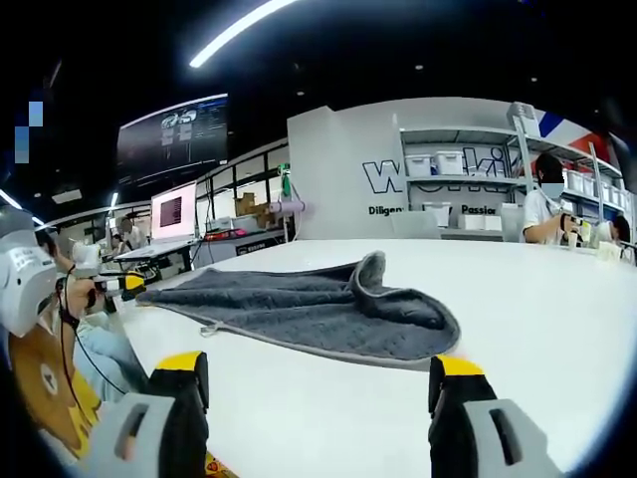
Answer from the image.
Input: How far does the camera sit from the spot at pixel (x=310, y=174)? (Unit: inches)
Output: The spot at pixel (x=310, y=174) sits about 109.4 inches away.
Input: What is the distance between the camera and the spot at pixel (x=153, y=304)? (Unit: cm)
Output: It's 40.0 centimetres away.
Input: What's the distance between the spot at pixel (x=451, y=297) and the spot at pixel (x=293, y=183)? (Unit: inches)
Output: The distance is about 112.5 inches.
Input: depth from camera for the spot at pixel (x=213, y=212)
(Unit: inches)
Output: Around 192.9 inches.
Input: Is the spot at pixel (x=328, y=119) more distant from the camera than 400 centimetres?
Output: No.
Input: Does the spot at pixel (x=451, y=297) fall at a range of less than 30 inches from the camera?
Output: Yes.
